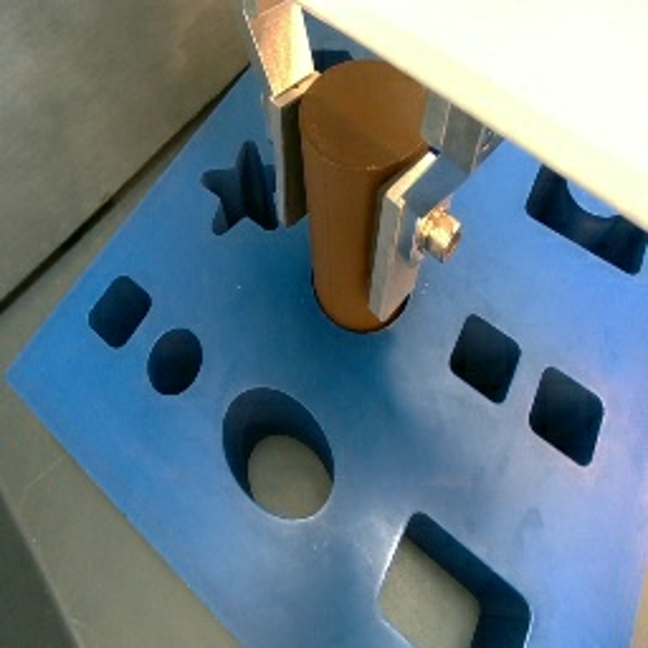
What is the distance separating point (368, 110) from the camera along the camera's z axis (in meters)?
0.133

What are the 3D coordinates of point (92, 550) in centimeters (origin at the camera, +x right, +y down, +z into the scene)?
(-10.5, 7.9, 18.4)

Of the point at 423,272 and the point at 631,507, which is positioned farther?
the point at 423,272

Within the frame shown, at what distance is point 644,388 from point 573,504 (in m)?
0.048

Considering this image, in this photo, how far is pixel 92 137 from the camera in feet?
0.838

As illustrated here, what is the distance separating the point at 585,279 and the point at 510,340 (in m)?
0.042

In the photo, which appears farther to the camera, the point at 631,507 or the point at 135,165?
the point at 135,165

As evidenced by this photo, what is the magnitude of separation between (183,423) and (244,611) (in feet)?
0.182

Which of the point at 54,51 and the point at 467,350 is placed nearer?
the point at 467,350

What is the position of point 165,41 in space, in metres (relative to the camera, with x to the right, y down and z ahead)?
(-0.103, -0.147, 0.270)

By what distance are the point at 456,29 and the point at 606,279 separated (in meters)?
0.143

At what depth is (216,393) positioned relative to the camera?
157mm

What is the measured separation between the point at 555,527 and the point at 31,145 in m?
0.308

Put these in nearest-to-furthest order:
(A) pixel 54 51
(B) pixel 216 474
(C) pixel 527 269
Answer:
(B) pixel 216 474 → (C) pixel 527 269 → (A) pixel 54 51

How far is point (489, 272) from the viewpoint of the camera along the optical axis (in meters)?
0.171

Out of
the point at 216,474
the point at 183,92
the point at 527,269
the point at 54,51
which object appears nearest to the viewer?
the point at 216,474

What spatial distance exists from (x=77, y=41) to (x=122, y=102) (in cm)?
3.4

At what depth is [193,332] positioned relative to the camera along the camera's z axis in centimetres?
16.7

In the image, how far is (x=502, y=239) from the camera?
17.7 centimetres

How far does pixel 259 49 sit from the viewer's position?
0.421ft

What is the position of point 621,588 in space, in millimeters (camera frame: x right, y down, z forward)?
(98, 63, 127)

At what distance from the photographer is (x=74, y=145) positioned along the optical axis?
0.251 m

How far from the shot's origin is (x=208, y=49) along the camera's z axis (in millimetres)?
285
